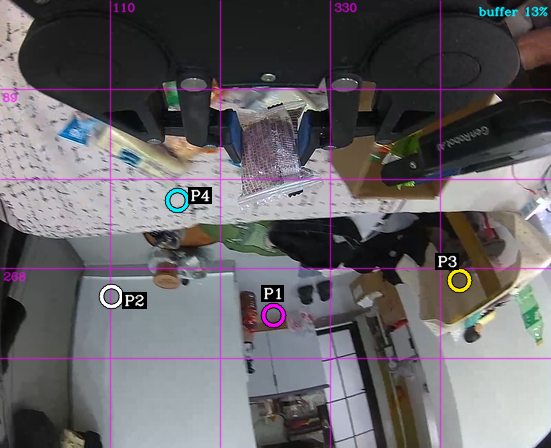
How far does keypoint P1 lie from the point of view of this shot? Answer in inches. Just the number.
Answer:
88.1
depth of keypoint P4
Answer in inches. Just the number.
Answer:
14.6
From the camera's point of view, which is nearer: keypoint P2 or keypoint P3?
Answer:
keypoint P3
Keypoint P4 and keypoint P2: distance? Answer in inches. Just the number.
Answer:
46.8
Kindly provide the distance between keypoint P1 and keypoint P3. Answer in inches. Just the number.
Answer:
64.6
